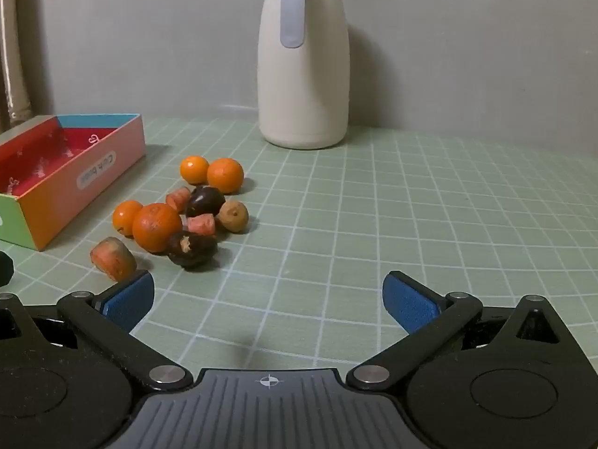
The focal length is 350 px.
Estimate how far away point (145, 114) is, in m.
0.699
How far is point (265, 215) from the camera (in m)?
0.333
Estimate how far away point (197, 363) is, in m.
0.187
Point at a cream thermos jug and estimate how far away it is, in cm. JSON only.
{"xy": [320, 68], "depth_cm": 41.7}
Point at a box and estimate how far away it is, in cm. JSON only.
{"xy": [12, 202], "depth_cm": 24.6}
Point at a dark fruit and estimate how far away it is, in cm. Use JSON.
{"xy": [206, 200], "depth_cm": 30.2}
